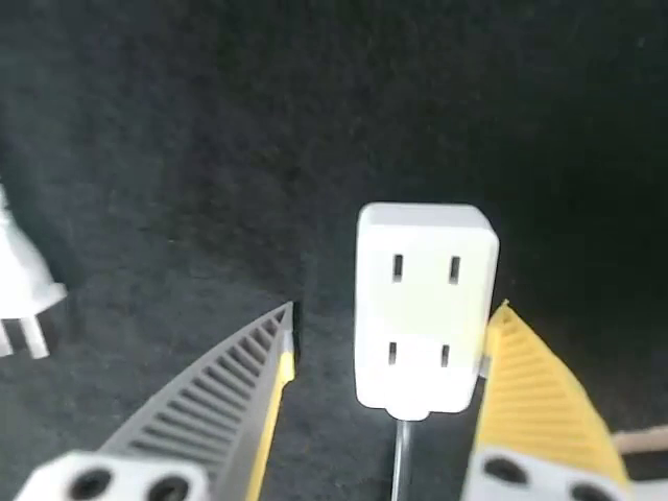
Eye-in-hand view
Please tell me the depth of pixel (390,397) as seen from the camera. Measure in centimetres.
About 11.7 centimeters.
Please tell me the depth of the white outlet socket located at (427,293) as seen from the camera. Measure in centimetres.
About 10.2 centimeters.
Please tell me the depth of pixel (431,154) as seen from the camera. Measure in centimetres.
About 11.7 centimeters.
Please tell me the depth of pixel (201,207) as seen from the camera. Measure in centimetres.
About 12.9 centimeters.
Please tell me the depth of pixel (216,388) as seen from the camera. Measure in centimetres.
About 9.6 centimeters.
